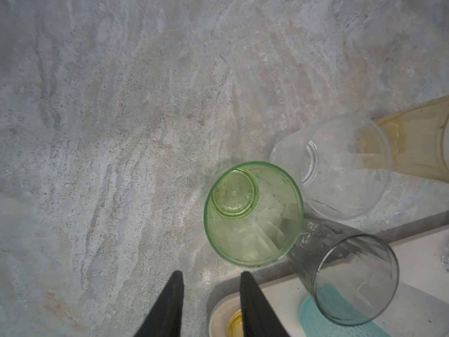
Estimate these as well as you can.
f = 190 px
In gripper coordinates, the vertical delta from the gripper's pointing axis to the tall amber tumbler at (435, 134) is 4.6 cm up.
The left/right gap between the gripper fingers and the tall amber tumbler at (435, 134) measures 17.3 cm right.
